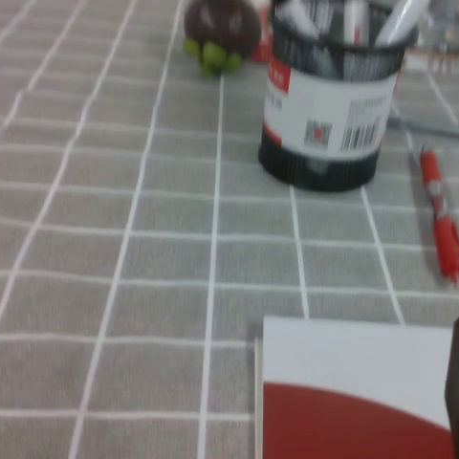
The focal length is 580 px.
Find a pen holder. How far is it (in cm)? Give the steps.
Position in the image: (330, 86)
Edge pixels: (267, 89), (391, 101)
Span in the image = sqrt((391 - 267)^2 + (101 - 89)^2) = 125 px
Real span: about 7.6 cm
Distance = focal length * real span / span in the image = 580 * 7.6 / 125 = 35.3 cm
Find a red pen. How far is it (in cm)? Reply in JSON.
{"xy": [452, 258], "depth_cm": 32.0}
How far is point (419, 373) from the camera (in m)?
0.264
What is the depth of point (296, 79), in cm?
33.2
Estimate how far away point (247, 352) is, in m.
0.266
